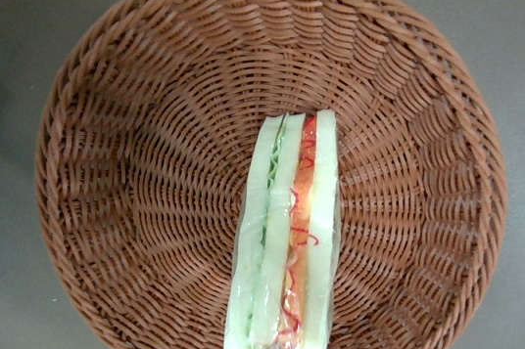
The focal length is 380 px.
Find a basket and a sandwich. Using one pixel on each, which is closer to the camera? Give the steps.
Basket: at (127, 178), depth ≈ 27.9 cm
Sandwich: at (284, 251), depth ≈ 19.3 cm
Comparison: 19.3 < 27.9
Closer: sandwich
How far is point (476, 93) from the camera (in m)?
0.205
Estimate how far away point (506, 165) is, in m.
0.268
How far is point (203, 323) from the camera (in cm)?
30.1
